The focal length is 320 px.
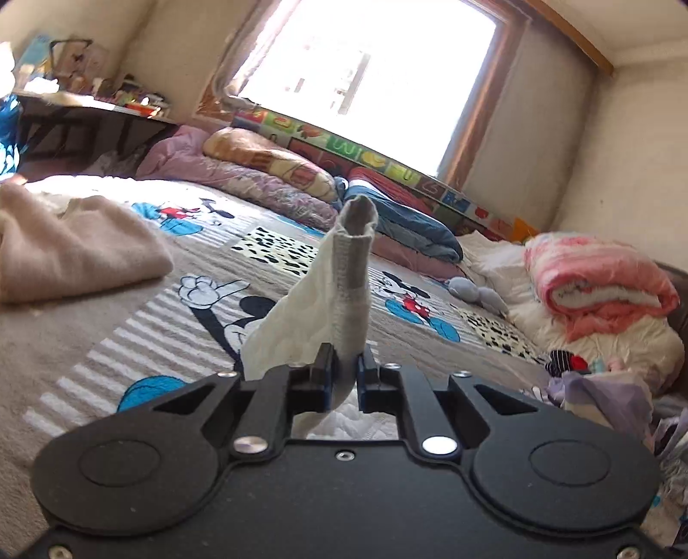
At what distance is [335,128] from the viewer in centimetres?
159.6

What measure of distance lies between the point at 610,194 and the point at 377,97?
4.888 ft

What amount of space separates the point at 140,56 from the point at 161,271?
6.432 ft

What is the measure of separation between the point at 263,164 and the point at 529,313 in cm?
118.3

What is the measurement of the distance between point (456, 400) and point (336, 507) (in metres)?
0.06

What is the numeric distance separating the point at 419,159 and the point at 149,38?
1.91 metres

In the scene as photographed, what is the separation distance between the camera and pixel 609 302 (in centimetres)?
79.5

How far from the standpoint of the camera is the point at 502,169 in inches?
66.37

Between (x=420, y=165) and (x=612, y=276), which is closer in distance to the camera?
(x=612, y=276)

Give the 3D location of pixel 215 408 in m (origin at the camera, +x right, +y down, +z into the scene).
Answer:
(-0.033, 0.033, 0.072)

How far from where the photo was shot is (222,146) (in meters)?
1.19

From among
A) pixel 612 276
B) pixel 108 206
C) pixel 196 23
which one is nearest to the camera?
pixel 108 206

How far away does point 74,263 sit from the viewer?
255 mm

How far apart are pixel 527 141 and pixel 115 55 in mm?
2646

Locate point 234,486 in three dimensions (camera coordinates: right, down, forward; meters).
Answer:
(-0.020, 0.037, 0.046)

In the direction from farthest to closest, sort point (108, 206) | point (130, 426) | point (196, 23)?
point (196, 23) → point (108, 206) → point (130, 426)

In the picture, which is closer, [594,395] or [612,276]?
[594,395]

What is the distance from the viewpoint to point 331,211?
1231mm

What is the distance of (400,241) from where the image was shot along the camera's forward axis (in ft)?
4.19

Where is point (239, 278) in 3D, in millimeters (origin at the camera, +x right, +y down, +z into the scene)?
(-171, 3, 495)

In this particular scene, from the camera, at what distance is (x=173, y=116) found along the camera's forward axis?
148.8 centimetres

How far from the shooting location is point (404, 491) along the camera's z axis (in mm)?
47

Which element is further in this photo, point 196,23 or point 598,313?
point 196,23
